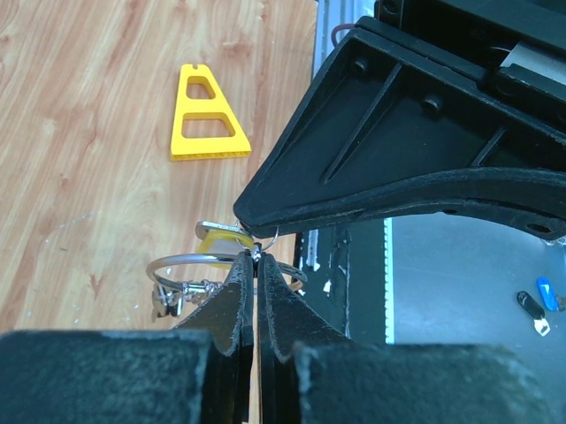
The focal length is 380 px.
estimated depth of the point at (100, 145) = 40.5 centimeters
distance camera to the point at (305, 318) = 8.7 centimeters
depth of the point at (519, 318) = 55.5 centimeters
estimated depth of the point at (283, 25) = 57.8 centimeters
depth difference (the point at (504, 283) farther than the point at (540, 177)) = 45.6 centimeters
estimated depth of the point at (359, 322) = 45.3 centimeters
